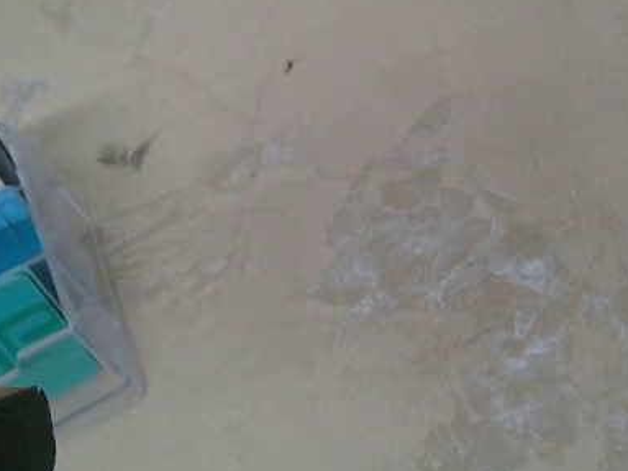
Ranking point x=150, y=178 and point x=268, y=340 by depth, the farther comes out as point x=150, y=178.
